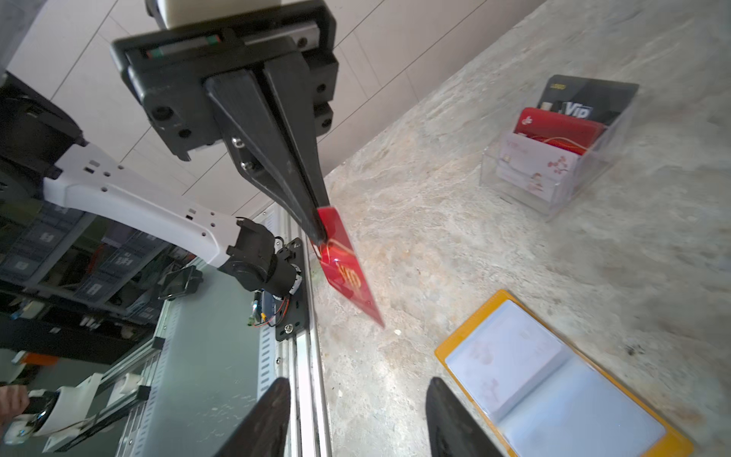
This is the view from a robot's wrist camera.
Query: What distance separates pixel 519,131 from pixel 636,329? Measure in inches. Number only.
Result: 9.0
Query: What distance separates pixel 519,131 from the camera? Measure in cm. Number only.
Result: 32.5
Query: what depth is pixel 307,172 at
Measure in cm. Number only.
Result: 12.4
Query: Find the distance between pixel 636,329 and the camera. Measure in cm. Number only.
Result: 22.2
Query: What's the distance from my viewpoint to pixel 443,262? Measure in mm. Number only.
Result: 352
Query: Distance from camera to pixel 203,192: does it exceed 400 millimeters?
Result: Yes.
